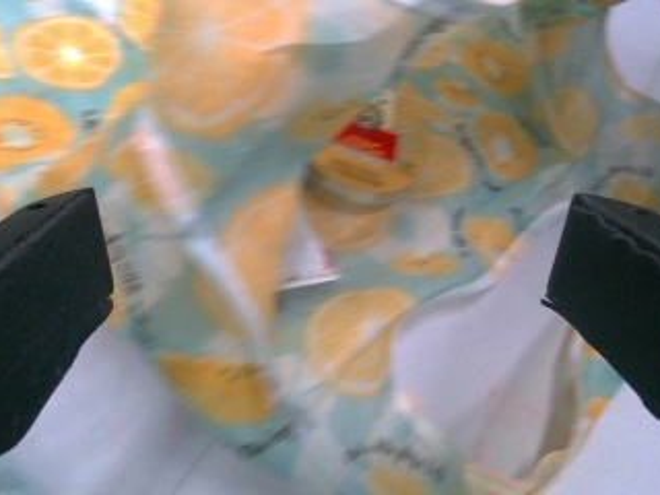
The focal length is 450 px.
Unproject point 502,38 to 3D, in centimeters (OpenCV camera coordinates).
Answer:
(11.9, -14.5, 31.7)

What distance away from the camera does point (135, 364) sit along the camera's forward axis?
0.569ft

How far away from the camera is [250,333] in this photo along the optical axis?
0.436ft

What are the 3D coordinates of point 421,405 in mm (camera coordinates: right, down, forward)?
(40, 70, 200)

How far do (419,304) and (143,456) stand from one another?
12.5 centimetres

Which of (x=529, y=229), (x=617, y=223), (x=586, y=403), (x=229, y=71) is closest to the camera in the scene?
(x=617, y=223)

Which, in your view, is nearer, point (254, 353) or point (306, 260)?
point (254, 353)

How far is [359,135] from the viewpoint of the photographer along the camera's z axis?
0.219m

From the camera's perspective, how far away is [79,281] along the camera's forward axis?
0.076 m

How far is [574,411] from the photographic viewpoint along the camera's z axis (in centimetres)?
22.0

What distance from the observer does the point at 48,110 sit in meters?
0.203

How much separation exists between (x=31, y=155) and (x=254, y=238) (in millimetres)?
131

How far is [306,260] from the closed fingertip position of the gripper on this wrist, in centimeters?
9.0

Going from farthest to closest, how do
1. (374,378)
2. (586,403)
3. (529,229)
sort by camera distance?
(529,229), (586,403), (374,378)

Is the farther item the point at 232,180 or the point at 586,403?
the point at 586,403

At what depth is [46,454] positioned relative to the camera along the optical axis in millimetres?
154

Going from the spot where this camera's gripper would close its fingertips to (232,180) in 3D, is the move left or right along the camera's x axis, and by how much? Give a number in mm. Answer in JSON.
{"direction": "left", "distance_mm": 25}

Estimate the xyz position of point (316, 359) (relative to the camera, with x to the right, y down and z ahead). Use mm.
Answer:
(-5, 43, 172)

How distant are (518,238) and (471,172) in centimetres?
4.5

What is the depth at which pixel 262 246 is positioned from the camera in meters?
0.134

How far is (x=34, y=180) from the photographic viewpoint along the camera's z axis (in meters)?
0.186

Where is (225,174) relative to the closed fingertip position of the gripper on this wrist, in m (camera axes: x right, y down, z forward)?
(-0.027, -0.016, 0.017)

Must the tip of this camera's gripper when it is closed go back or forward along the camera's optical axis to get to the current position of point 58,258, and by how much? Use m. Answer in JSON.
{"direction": "back", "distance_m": 0.037}

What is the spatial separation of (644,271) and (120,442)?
0.170 meters

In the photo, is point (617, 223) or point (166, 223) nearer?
point (617, 223)

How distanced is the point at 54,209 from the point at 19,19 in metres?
0.212

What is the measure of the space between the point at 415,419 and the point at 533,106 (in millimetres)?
206
